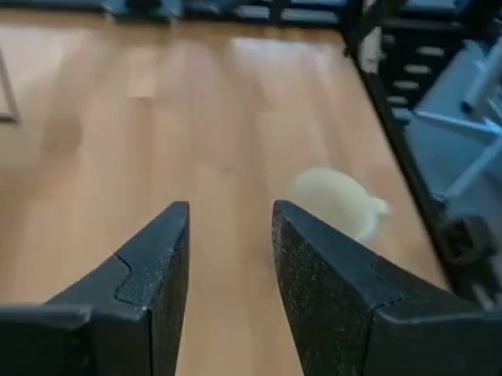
Sideways distance, fingertips to the mug near (325,191)? right: 126 mm
Compute the distance along the gripper's forward axis from the finger tips to the mug near (325,191). approx. 295 mm
